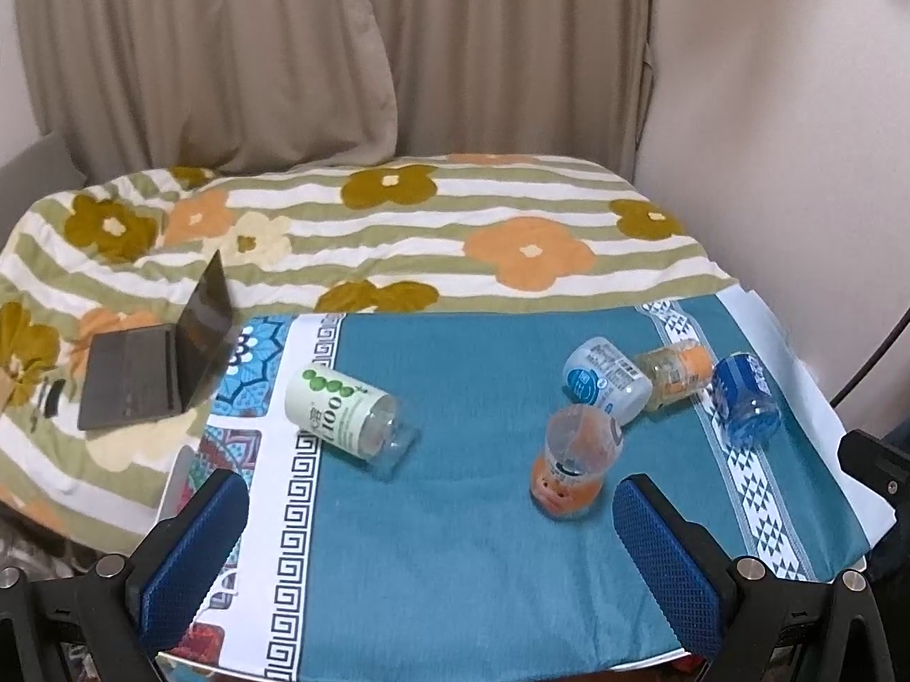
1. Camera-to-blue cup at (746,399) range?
13.7 inches
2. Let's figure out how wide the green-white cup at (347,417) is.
2.4 inches
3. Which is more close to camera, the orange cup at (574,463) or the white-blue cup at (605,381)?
The orange cup
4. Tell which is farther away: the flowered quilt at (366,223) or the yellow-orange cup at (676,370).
The flowered quilt
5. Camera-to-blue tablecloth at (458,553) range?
12.6 inches
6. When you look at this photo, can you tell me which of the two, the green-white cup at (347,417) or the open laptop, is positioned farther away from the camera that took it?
The open laptop
